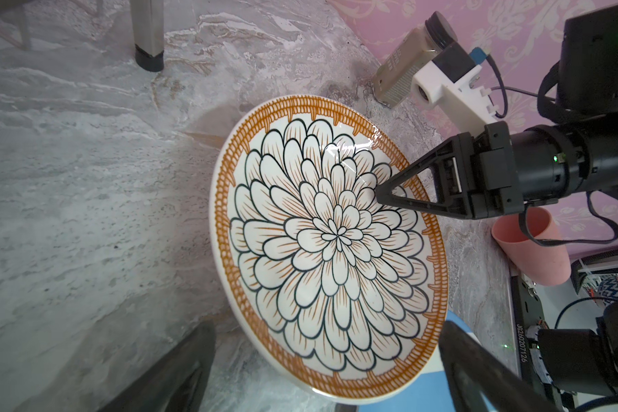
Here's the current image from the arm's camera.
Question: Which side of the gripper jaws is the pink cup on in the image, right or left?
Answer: right

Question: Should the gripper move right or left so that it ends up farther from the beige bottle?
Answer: left

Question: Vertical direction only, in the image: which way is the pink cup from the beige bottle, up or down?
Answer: down

